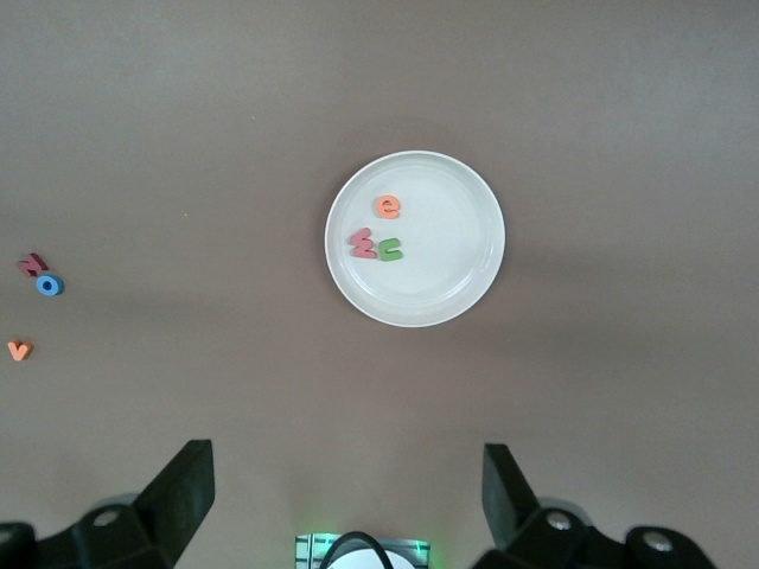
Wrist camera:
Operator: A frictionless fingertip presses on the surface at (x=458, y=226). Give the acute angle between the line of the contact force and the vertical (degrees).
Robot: Approximately 4°
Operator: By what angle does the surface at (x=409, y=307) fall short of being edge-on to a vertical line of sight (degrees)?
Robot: Approximately 66°
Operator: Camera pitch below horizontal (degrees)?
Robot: Approximately 72°
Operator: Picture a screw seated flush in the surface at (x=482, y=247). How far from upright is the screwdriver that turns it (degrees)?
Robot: Approximately 28°
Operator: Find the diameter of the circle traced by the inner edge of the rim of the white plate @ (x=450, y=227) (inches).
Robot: Approximately 7.4 inches
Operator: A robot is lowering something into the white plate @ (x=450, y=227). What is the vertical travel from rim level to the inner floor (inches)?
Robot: Approximately 0.7 inches
